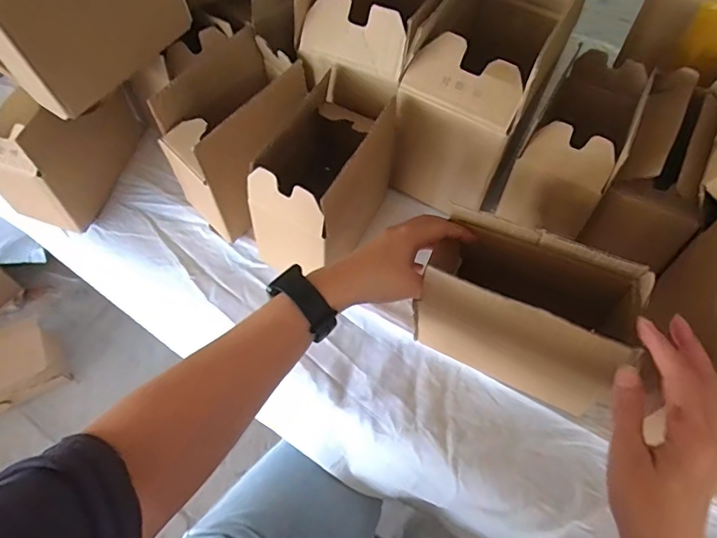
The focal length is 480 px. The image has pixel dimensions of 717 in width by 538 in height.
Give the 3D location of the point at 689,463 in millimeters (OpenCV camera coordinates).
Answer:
(201, 118, 290)

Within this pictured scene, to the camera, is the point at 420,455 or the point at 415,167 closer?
the point at 420,455

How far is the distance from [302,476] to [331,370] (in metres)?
0.139

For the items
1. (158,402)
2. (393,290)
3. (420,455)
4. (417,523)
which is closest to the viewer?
(158,402)

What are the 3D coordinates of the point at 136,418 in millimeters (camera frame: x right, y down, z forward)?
(-139, 94, 300)

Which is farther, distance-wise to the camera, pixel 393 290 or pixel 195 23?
pixel 195 23

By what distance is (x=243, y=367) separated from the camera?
0.338 m

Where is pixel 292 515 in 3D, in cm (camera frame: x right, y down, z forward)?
(-7.3, 27.2, 52.8)

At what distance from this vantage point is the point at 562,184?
0.514 m

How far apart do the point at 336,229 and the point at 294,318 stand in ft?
0.489

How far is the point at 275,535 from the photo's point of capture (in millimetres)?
508

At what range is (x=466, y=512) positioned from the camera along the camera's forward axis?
0.468 m

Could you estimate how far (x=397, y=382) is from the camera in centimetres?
51.5

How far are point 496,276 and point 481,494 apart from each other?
8.50 inches

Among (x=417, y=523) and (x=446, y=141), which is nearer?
(x=446, y=141)

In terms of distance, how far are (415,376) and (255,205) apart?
0.248 meters

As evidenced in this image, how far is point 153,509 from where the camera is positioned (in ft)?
0.997

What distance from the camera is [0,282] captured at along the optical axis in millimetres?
1220

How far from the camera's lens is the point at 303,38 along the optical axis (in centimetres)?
54.8

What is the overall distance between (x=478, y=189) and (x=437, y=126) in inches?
3.43

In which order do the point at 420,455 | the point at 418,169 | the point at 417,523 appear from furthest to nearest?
the point at 417,523, the point at 418,169, the point at 420,455

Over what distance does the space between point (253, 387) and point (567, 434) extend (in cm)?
32.4

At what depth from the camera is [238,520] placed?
0.516 metres
